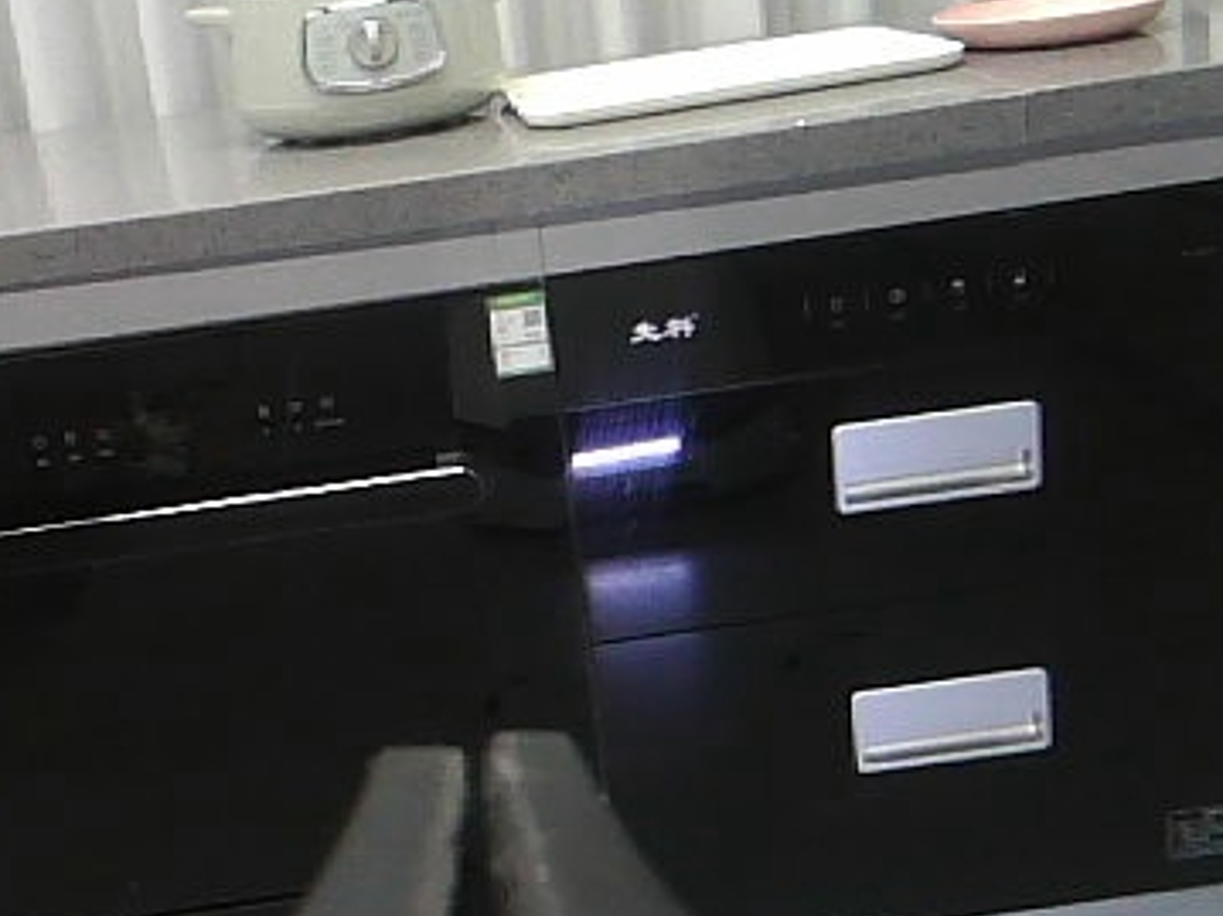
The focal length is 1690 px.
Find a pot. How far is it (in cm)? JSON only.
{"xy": [352, 49], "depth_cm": 138.4}
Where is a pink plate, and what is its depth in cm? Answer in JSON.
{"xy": [1108, 8], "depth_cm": 144.3}
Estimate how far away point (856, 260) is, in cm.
128.2
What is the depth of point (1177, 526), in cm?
136.4
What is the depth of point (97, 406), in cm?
128.8
